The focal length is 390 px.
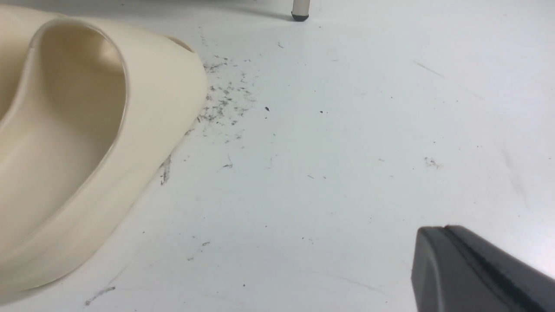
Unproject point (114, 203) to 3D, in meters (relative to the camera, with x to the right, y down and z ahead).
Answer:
(-0.101, 0.027, 0.245)

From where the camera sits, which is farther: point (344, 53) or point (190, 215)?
point (344, 53)

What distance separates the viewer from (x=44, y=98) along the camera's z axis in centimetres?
27.9

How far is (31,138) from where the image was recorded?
0.27 meters

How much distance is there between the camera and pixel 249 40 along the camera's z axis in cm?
44.7

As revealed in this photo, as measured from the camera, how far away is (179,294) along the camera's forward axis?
22.7cm

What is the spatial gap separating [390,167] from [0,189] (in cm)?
26.8

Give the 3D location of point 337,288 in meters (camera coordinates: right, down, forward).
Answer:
(0.036, 0.077, 0.234)

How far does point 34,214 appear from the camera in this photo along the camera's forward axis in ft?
0.78

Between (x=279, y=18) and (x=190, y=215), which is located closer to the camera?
(x=190, y=215)

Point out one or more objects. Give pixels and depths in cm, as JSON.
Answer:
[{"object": "cream foam slides", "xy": [86, 147], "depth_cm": 27.7}]

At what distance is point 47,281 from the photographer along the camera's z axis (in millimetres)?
227

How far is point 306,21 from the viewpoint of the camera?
19.28 inches

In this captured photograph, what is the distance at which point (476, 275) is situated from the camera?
87mm

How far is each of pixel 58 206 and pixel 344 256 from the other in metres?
0.18

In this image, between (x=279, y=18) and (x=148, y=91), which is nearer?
(x=148, y=91)

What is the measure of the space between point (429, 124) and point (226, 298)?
23.6 centimetres

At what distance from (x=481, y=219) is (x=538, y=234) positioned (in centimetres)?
3.8
